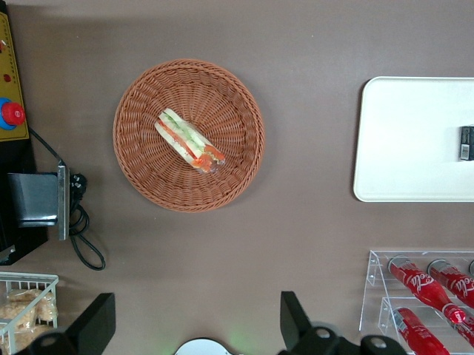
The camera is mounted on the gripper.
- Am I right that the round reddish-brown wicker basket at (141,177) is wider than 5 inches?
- Yep
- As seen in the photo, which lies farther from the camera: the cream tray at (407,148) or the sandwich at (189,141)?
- It's the cream tray.
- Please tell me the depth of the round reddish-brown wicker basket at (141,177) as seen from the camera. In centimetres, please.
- Roughly 58.2 centimetres from the viewpoint.
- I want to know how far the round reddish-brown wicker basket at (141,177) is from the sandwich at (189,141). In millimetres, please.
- Somewhere around 151 millimetres.
